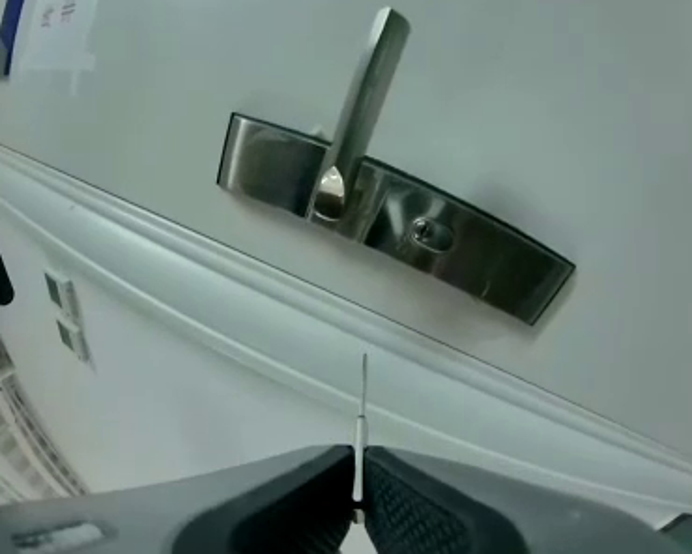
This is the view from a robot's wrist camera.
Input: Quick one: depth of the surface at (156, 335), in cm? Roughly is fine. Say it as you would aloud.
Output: thirty-five centimetres
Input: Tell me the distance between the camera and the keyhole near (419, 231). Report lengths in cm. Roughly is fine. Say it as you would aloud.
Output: twenty-two centimetres
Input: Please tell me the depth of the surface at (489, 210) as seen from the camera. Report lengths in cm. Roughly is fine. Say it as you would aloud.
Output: twenty-one centimetres
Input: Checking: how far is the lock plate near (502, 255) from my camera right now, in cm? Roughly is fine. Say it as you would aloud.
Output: twenty-one centimetres
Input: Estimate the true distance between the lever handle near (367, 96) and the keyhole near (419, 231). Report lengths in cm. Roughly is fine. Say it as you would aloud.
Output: eleven centimetres
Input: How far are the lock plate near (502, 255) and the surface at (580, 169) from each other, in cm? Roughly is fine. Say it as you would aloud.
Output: ten centimetres
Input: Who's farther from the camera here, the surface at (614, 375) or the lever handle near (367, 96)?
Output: the surface at (614, 375)
